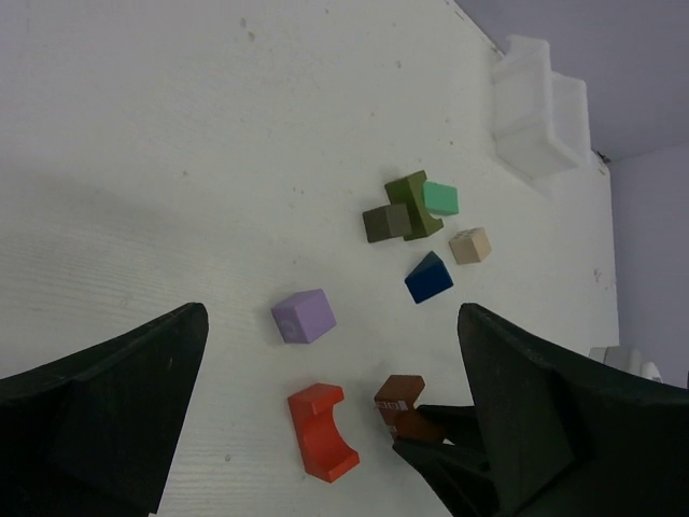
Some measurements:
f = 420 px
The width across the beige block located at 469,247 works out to 3.9 cm.
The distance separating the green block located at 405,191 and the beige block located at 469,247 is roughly 10.9 cm.
